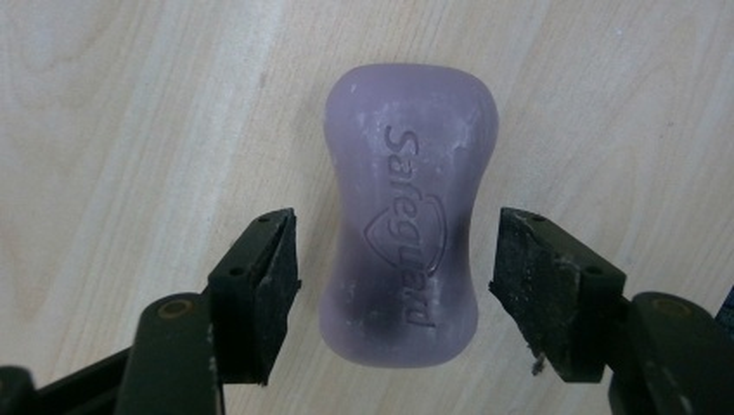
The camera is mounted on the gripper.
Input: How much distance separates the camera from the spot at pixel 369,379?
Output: Maybe 14.5 cm.
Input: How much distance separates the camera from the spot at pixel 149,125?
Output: Maybe 12.6 cm.
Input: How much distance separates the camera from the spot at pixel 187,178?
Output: Maybe 13.0 cm.
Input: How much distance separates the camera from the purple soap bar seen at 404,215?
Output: Maybe 10.2 cm.
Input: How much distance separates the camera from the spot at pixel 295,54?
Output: Maybe 12.4 cm.
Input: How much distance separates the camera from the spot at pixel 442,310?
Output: Maybe 10.7 cm.
